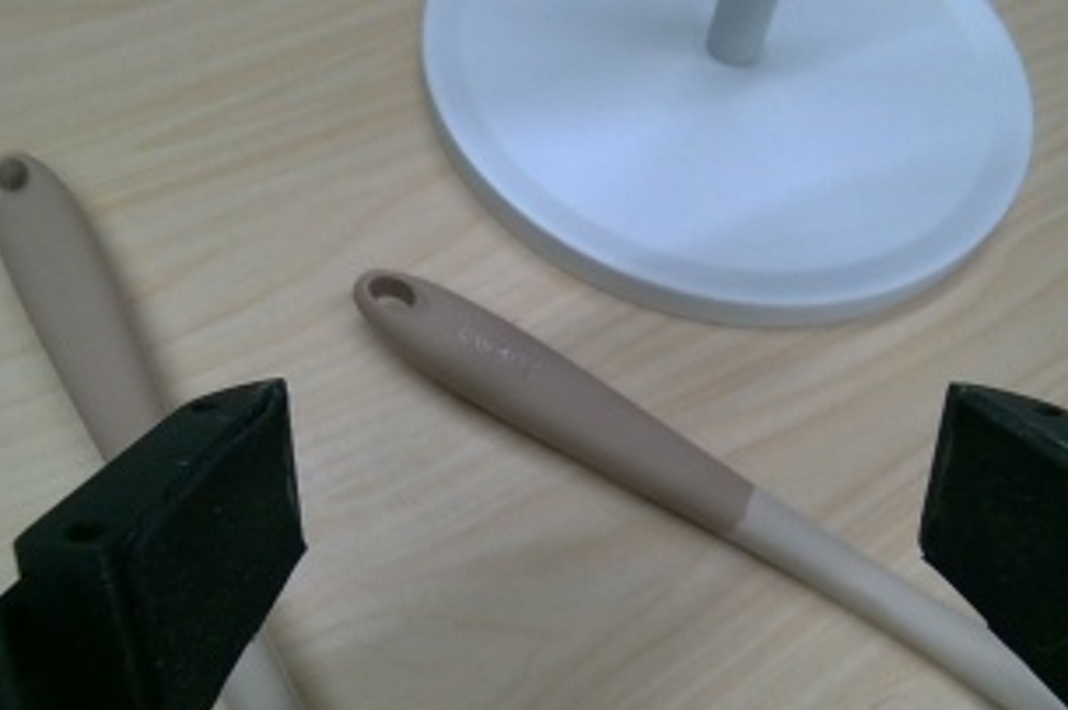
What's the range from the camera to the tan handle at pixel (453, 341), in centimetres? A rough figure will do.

20

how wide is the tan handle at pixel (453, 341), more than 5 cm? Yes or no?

no

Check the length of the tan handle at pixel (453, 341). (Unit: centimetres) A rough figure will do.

12

